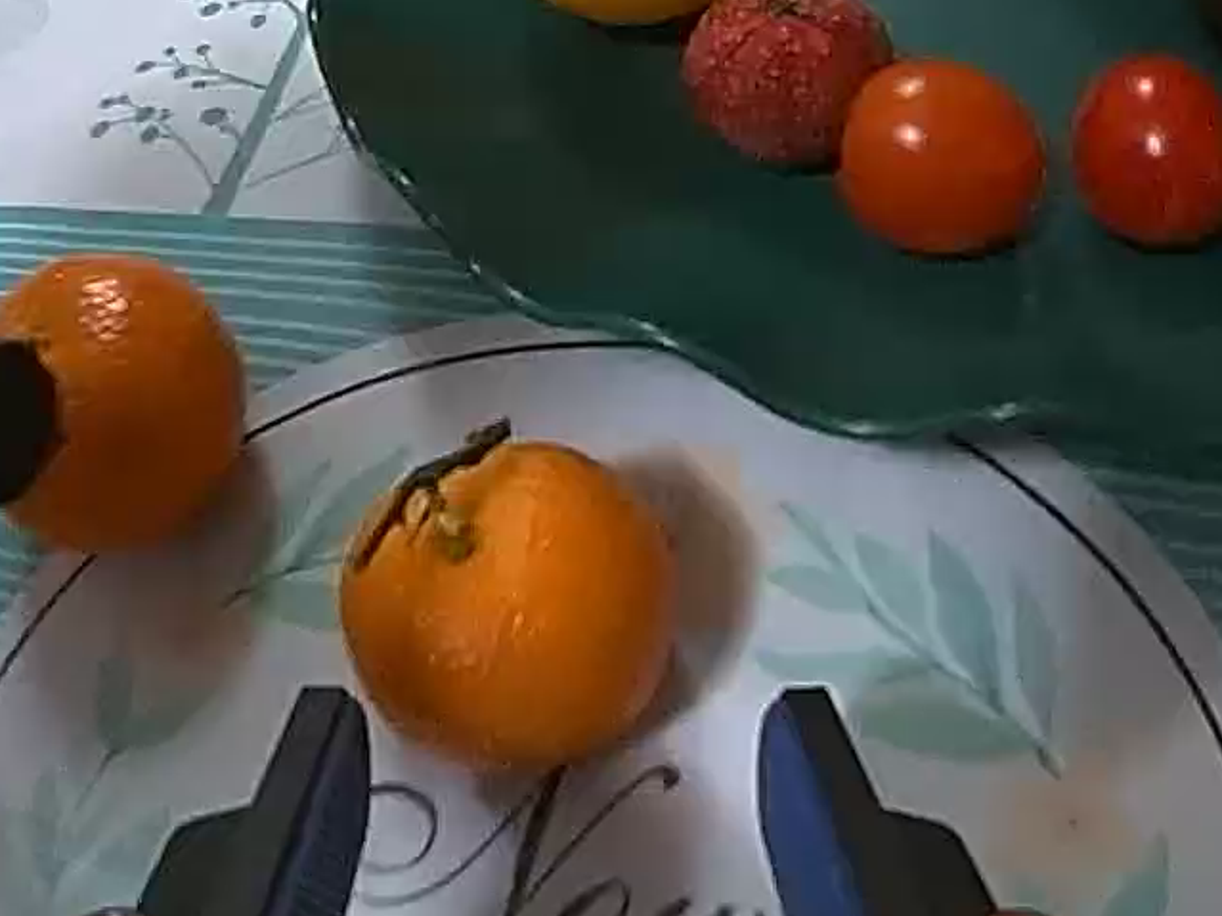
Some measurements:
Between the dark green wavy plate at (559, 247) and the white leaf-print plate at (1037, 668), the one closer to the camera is the white leaf-print plate.
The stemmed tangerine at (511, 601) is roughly 3.8 cm across.
